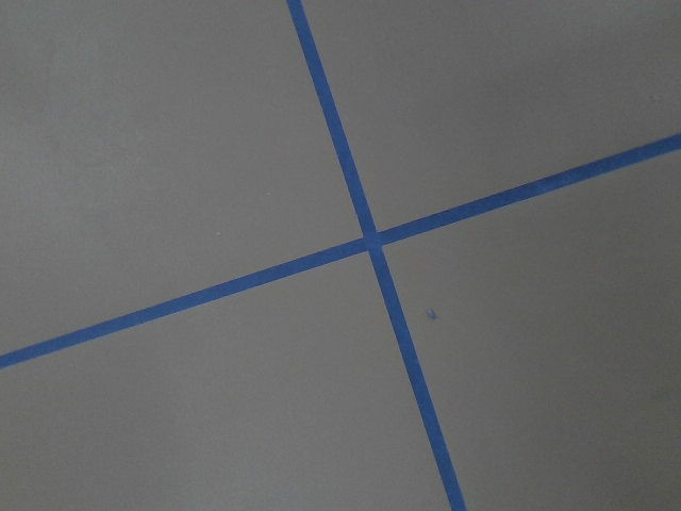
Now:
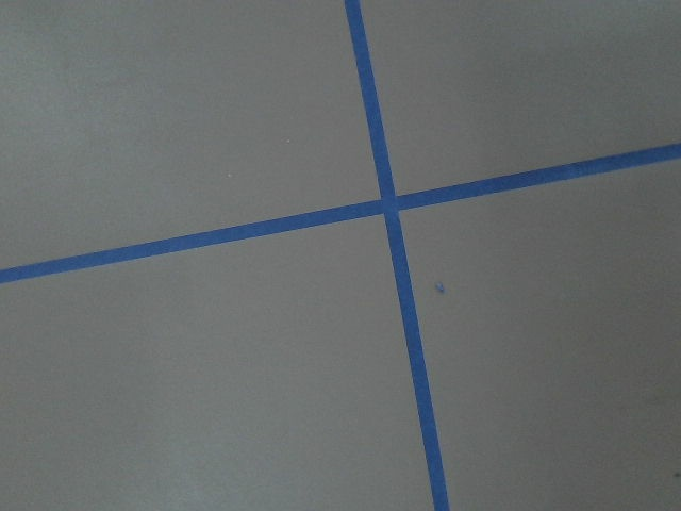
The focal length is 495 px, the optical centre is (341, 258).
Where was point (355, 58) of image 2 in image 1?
[322, 107]
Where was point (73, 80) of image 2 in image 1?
[63, 163]
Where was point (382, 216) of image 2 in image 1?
[367, 253]
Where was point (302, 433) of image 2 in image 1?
[319, 471]
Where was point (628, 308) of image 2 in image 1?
[616, 311]
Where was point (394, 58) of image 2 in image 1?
[358, 102]
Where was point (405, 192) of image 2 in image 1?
[386, 227]
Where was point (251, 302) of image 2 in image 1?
[254, 351]
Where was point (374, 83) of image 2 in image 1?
[342, 128]
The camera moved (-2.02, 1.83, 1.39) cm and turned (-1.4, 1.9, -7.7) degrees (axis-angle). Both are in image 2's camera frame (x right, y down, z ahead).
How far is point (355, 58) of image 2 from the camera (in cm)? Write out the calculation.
In image 1: (322, 107)
Lens distortion: small
With the camera's turn undone = (322, 107) rotated by (1.4, -1.9, 7.7) degrees = (327, 91)
Disparity in y = 91 - 58 = 33 px
Pixels from centre = 91 - 258 = -167 px
Depth = (focal length * move down - pixels from centre * move ahead) / disparity = (495 * 1.83 - (-167) * 1.39) / 33 = (905.85 - (-232.13)) / 33 = 1137.98 / 33 = 34.5 cm
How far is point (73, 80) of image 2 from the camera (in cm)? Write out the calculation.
In image 1: (63, 163)
Lens distortion: small
With the camera's turn undone = (63, 163) rotated by (1.4, -1.9, 7.7) degrees = (56, 110)
Disparity in y = 110 - 80 = 30 px
Pixels from centre = 110 - 258 = -148 px
Depth = (focal length * move down - pixels from centre * move ahead) / disparity = (495 * 1.83 - (-148) * 1.39) / 30 = (905.85 - (-205.72)) / 30 = 1111.57 / 30 = 37.1 cm
